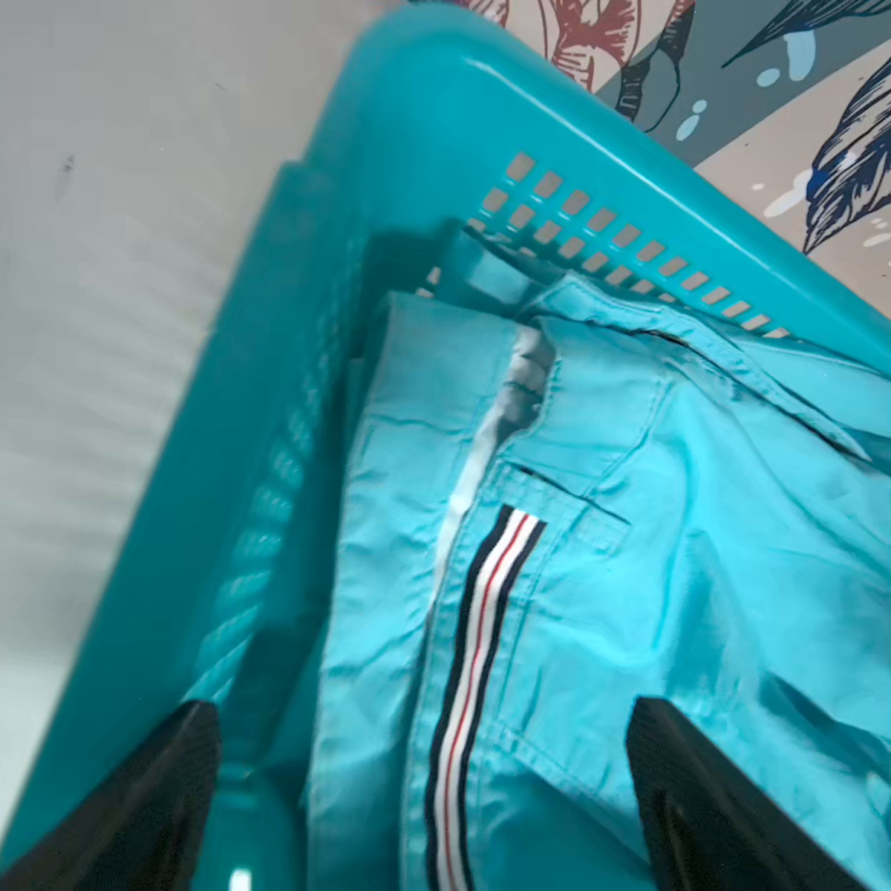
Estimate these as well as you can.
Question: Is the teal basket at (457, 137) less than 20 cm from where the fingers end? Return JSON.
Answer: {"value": true}

